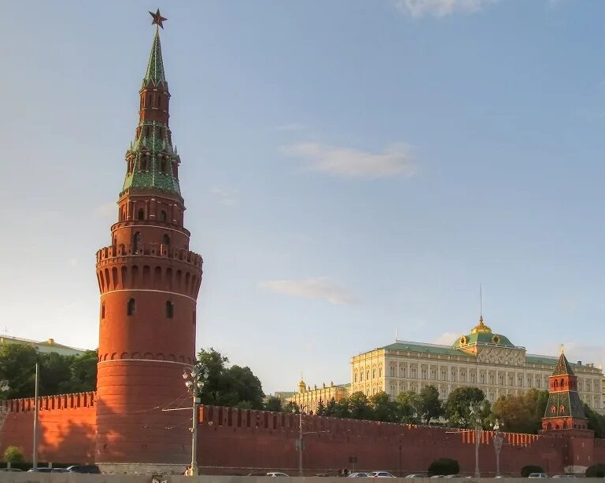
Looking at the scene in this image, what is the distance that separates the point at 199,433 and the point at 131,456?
4.29 m

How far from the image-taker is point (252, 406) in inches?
2919

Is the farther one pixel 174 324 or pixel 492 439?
pixel 492 439

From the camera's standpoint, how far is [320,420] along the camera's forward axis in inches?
2424

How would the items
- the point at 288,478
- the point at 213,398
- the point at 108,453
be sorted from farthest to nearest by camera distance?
the point at 213,398 → the point at 108,453 → the point at 288,478

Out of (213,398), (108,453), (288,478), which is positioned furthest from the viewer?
(213,398)

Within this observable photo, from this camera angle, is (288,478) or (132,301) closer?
(288,478)

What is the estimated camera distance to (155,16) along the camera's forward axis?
196 feet

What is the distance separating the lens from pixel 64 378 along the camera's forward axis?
240 feet

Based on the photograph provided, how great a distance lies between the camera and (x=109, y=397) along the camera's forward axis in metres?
51.9

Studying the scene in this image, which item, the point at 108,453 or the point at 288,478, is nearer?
the point at 288,478

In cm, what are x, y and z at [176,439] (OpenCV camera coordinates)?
(-652, 1029, 5179)

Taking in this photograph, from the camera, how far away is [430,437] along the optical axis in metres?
69.9

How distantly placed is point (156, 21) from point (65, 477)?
32.3 metres

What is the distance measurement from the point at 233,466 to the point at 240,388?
1918 centimetres

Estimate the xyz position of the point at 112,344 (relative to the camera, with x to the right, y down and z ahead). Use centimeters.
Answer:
(-990, 539, 5239)

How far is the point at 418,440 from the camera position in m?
69.0

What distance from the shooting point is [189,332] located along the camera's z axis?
53.8 m

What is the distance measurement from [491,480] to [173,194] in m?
23.7

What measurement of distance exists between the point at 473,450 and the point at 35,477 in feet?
144

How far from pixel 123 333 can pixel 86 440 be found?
21.4 feet

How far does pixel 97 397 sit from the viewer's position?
52876 millimetres

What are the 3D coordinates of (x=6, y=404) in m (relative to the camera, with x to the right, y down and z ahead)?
(-17.34, 9.61, 59.03)
